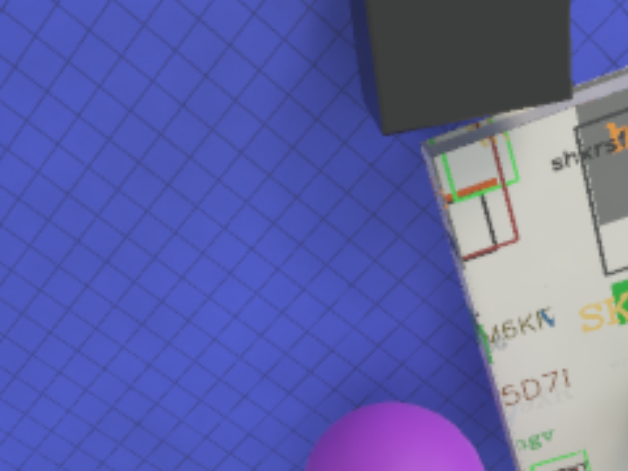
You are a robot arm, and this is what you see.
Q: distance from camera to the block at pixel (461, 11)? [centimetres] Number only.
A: 21
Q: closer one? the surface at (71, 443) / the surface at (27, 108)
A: surface at (27, 108)
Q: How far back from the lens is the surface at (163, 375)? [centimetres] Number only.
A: 30
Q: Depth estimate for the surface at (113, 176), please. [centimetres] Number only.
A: 27
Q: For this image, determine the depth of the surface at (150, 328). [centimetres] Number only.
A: 29
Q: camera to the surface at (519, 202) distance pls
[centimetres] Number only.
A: 26
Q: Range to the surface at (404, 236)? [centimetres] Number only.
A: 29
